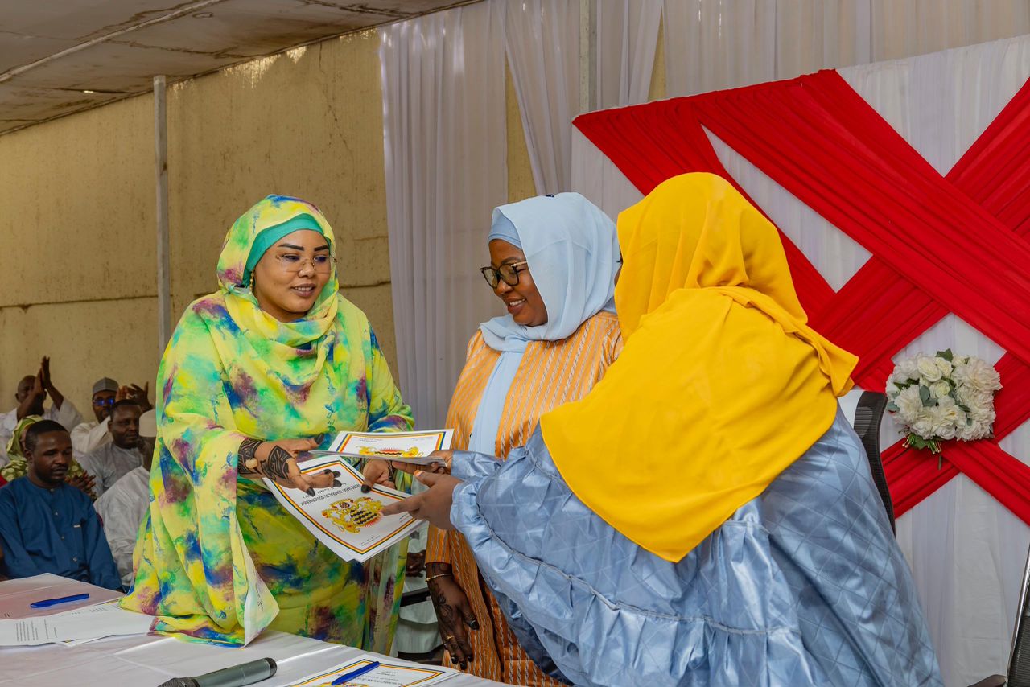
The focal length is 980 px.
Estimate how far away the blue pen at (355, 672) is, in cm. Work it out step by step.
Opposite edges: (331, 685), (379, 662)
Real size parallel to the image plane ≈ 9.0 cm
Apparent size = sqrt((379 - 331)^2 + (685 - 662)^2) = 53 px
Distance = focal length * real size / apparent size = 980 * 9.0 / 53 = 166.4 cm
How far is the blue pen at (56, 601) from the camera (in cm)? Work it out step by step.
Opposite edges: (30, 607), (89, 594)
Real size parallel to the image plane ≈ 13.9 cm
Apparent size = sqrt((89 - 30)^2 + (607 - 594)^2) = 60 px
Distance = focal length * real size / apparent size = 980 * 13.9 / 60 = 227.0 cm
